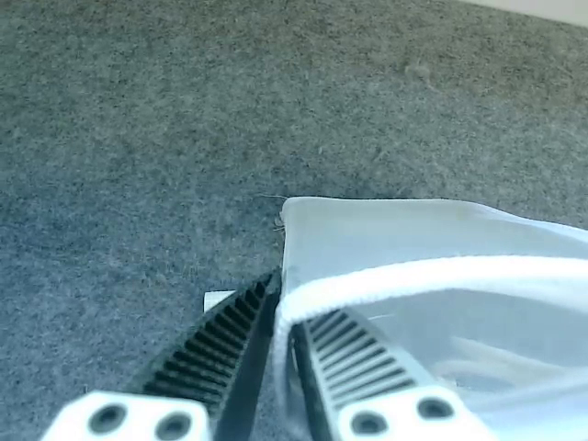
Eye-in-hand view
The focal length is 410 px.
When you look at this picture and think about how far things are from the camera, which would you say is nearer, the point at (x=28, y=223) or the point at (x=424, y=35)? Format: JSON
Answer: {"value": "point at (x=28, y=223)"}
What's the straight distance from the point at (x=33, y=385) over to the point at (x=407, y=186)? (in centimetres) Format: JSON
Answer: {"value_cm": 25.8}
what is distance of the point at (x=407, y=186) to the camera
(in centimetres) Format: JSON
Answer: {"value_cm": 29.5}
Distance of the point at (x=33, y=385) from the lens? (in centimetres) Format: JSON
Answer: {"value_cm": 22.4}
